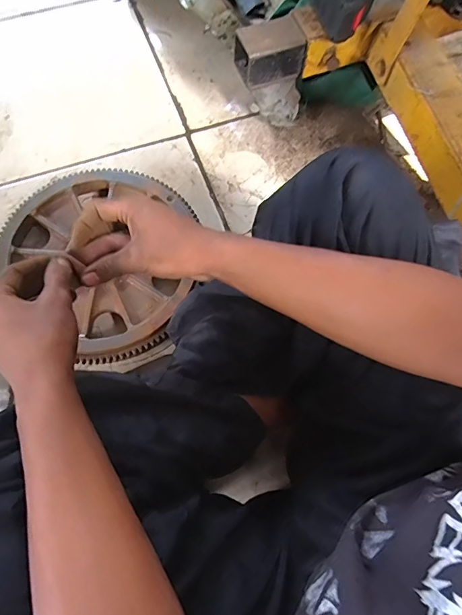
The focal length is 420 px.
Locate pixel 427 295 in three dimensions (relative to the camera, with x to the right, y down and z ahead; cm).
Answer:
(16.1, -1.0, 34.4)

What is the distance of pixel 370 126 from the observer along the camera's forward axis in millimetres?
807

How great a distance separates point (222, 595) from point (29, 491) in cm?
19.3

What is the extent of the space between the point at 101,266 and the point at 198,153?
1.484 feet

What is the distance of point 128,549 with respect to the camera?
0.27 meters

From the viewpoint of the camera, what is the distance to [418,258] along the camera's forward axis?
1.361 ft

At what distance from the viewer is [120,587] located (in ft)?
0.84

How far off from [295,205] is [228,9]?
1.708 ft

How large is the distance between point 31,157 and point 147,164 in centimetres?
20.5

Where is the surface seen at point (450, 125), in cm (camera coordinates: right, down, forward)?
(30.7, -25.5, 58.9)

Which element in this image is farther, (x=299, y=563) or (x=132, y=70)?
(x=132, y=70)

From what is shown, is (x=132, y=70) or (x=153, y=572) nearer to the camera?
(x=153, y=572)

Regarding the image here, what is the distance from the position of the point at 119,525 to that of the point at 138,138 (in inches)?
26.61

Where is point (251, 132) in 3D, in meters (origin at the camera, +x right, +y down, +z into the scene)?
(0.038, -0.329, 0.787)

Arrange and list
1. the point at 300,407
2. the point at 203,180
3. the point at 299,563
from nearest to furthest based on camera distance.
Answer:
1. the point at 299,563
2. the point at 300,407
3. the point at 203,180

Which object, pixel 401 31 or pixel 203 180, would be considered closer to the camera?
pixel 401 31

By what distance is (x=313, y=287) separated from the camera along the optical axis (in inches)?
14.61

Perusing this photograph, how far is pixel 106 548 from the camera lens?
0.879 ft

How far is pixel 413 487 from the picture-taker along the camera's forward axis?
37.7 centimetres

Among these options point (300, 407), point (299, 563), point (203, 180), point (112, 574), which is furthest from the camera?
point (203, 180)

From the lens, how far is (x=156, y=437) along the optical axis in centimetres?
39.8

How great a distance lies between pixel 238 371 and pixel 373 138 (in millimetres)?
578

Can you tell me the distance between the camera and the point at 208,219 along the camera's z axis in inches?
28.38
